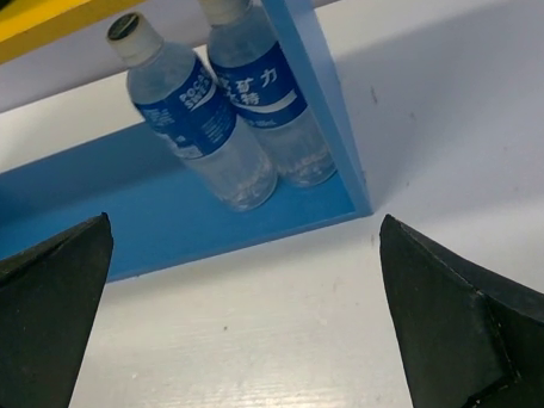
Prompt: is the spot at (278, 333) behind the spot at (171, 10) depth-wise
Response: no

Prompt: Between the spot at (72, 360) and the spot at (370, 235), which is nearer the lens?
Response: It looks like the spot at (72, 360) is nearer.

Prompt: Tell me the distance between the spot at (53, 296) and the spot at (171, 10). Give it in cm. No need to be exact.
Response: 56 centimetres

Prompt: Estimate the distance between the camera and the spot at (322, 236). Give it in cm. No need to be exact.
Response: 42 centimetres.

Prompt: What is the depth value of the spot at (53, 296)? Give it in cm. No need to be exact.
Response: The camera is 11 centimetres from the spot at (53, 296).

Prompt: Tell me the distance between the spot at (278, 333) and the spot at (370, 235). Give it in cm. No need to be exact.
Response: About 11 centimetres, straight-line.

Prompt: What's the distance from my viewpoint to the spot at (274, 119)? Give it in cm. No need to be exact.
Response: Roughly 35 centimetres from the viewpoint.

